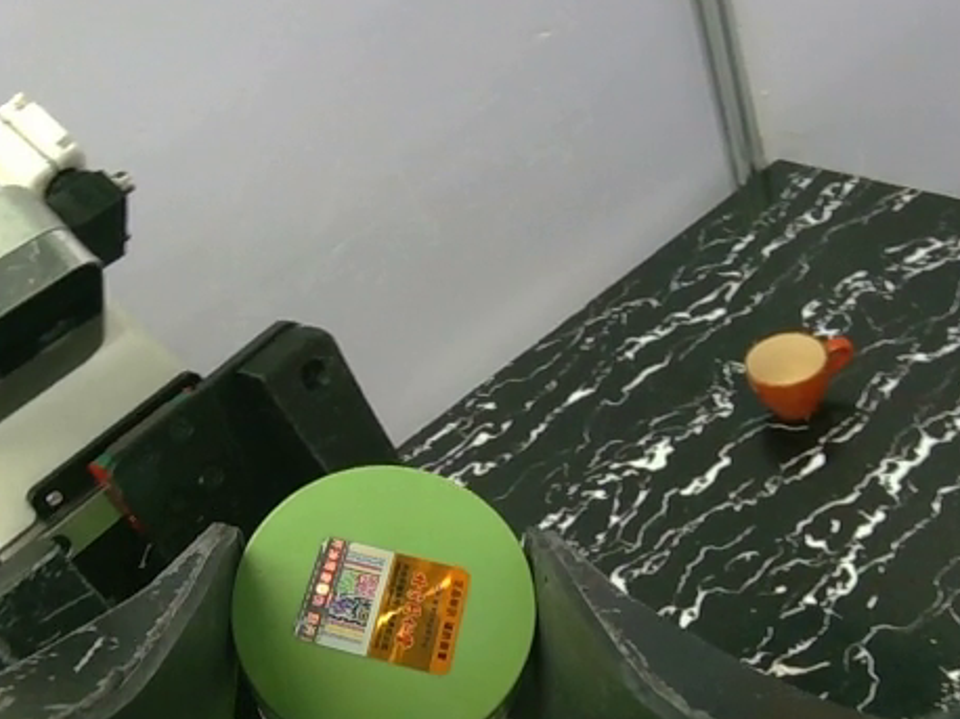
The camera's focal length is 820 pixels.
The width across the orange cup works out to 6.4 centimeters.
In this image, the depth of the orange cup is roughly 66.9 centimeters.
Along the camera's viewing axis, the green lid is 11.9 centimeters out.
